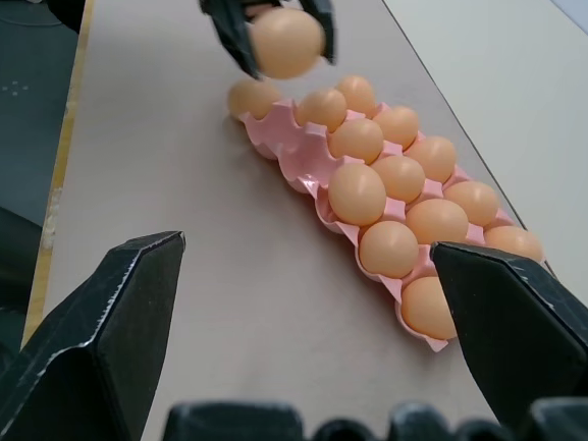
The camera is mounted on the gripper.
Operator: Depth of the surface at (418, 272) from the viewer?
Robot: approx. 0.268 meters
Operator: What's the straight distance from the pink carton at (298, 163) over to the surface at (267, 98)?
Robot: approx. 0.066 meters
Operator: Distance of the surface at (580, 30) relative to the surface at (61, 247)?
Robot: approx. 0.811 meters
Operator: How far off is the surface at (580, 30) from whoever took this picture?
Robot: approx. 0.668 meters
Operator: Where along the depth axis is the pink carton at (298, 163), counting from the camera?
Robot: approx. 0.323 meters
